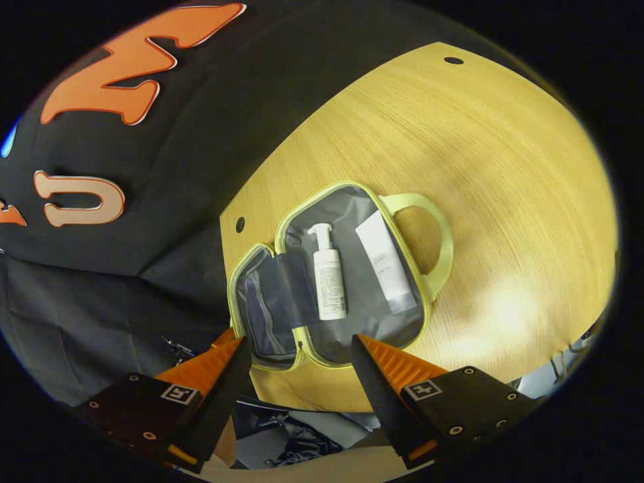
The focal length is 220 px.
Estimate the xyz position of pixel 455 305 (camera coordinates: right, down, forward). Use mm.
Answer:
(194, 99, 250)

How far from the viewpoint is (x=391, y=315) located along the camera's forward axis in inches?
11.68

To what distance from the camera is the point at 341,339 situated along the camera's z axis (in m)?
0.340

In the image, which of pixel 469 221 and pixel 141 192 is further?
pixel 141 192

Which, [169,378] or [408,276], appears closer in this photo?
[169,378]

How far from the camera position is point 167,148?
0.340 metres

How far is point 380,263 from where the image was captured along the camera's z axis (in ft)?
0.979

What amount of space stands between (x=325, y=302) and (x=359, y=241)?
13.1cm

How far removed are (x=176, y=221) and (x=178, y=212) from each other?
3.4cm

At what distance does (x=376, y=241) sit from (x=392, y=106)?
34.5 cm

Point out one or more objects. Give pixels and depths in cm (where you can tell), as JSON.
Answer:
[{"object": "pump bottle", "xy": [329, 275], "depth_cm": 35.8}, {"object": "wooden table", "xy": [501, 168]}, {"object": "squeeze tube", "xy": [384, 263], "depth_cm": 29.4}]

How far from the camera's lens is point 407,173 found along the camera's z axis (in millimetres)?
334

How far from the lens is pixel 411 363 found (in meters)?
0.096

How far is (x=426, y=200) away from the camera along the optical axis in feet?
0.872

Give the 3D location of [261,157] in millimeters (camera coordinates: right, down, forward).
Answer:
(-163, -271, 549)

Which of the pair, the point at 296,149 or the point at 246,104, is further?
the point at 296,149

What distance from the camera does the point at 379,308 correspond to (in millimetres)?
318

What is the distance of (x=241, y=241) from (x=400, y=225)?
1.541ft
